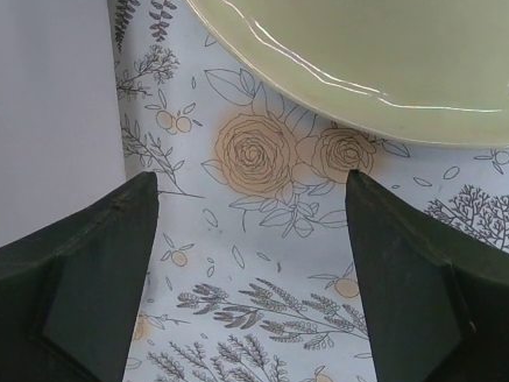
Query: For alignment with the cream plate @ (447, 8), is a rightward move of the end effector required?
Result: yep
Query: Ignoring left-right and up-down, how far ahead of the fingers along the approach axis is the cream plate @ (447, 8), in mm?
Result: 31 millimeters
